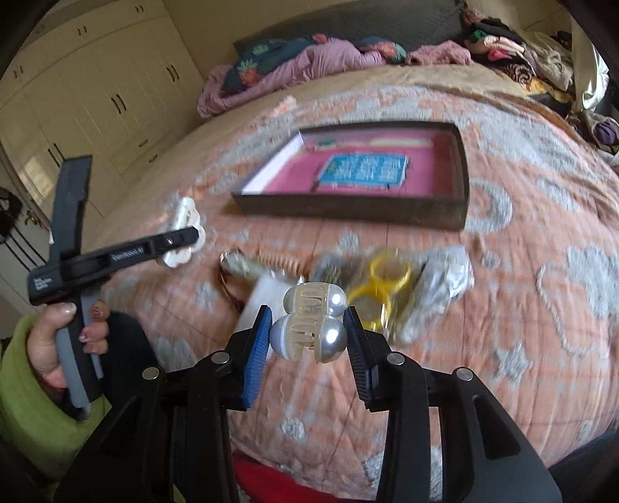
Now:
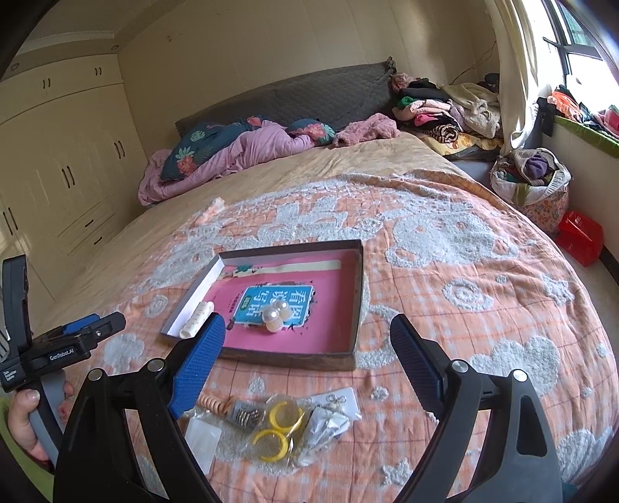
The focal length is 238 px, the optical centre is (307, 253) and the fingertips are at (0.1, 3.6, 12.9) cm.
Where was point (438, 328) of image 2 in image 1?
[538, 210]
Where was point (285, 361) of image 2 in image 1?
[385, 212]
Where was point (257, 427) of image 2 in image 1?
[351, 285]
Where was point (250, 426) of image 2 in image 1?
[341, 285]
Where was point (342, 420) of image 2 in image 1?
[460, 275]
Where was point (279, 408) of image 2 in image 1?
[383, 258]
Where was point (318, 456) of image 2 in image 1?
[426, 328]
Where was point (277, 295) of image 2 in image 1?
[367, 162]
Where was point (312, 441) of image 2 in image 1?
[426, 300]
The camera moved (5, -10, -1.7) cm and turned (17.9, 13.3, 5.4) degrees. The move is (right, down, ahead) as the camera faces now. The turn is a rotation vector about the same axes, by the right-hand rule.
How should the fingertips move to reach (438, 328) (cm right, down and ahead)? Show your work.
Same point in image 1: (538, 210)
Lens distortion: too large to triangulate
Depth by eye ≈ 25.3 cm
Right of the camera ≈ 16.2 cm
Down from the camera ≈ 9.2 cm
Offset = (right, down, depth) - fingertips = (16.2, 9.2, 25.3) - (0.1, 3.6, 12.9) = (16.1, 5.6, 12.4) cm
Between the fingers? no
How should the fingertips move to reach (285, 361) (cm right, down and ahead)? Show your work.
Same point in image 1: (385, 212)
Lens distortion: too large to triangulate
Depth by eye ≈ 25.9 cm
Right of the camera ≈ -2.6 cm
Down from the camera ≈ 12.7 cm
Offset = (right, down, depth) - fingertips = (-2.6, 12.7, 25.9) - (0.1, 3.6, 12.9) = (-2.7, 9.1, 13.0) cm
Between the fingers? no
